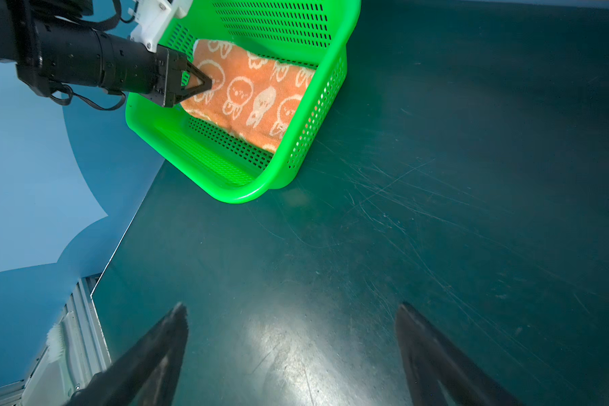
Operator: Where does the green basket @ (300, 32) sit, left or right, with respect to the gripper? Format: JSON
Robot: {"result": "right"}
Operator: Is the orange towel @ (251, 100) sitting left or right of the fingertips? Format: JSON
Robot: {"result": "left"}
Operator: How much higher or lower than the tool line is the green basket @ (300, 32), as seen by the wrist camera, in centimetres? A rough figure will do. Format: JSON Positive means up.
Robot: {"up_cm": 12}
Operator: How far forward is the orange towel @ (251, 100), measured from the fingertips along where the gripper points, in centimetres? A rough figure will do. Format: JSON
Robot: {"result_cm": 31}
Operator: Along the gripper's pointing direction, would the green basket @ (300, 32) lie beyond a 70 centimeters advance? Format: JSON
Robot: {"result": false}
Operator: In the gripper's frame, where vertically is the orange towel @ (251, 100) compared with the gripper's line of pointing, in centimetres? A rough figure will do. Format: JSON Positive means up.
Robot: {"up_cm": 4}
